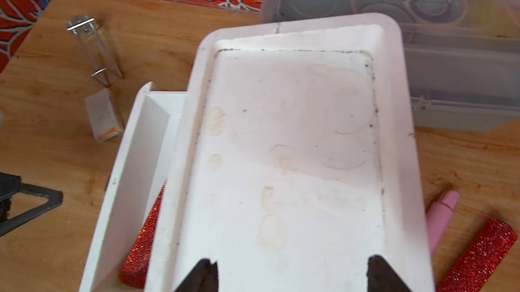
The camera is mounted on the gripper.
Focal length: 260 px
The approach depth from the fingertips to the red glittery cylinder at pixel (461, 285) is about 17 cm.
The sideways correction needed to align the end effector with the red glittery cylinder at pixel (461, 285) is 24 cm to the right.
